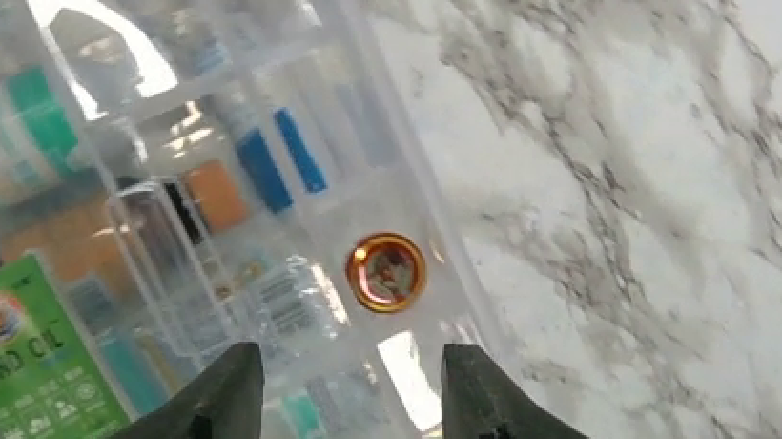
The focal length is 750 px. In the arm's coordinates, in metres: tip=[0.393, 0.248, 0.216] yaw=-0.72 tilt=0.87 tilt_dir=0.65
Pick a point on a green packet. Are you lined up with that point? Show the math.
Green packet: pixel (8, 336)
Spot straight below the gripper: (270, 295)
Offset right in the picture: about -0.079 m
Offset up in the picture: about -0.002 m
Picture right, in the arm's axes = (cos(yaw), sin(yaw)) = (cos(-0.72), sin(-0.72)) = (0.752, -0.659)
Picture up, in the arm's axes = (-sin(yaw), cos(yaw)) = (0.659, 0.752)
Move = offset right * picture right + offset up * picture up = -0.079 * (0.752, -0.659) + (-0.002) * (0.659, 0.752) = (-0.061, 0.051) m
Goal = tip + move = (0.393, 0.248) + (-0.061, 0.051) = (0.332, 0.299) m
Distance to move = sqrt((-0.061)^2 + 0.051^2) = 0.080 m
Lined up (within 0.02 m)? 0.080 >= 0.02, so no
